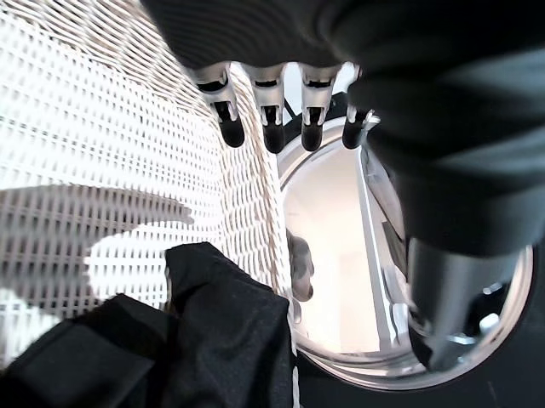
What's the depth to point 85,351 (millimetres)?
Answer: The camera is 138 mm from point 85,351.
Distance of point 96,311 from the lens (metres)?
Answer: About 0.159 m.
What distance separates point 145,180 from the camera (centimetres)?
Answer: Close to 22.4 cm.
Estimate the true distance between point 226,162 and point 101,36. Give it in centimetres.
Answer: Approximately 14.8 cm.
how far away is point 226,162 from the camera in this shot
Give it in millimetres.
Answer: Around 304 mm.
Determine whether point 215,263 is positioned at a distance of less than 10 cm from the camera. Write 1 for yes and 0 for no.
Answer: 0
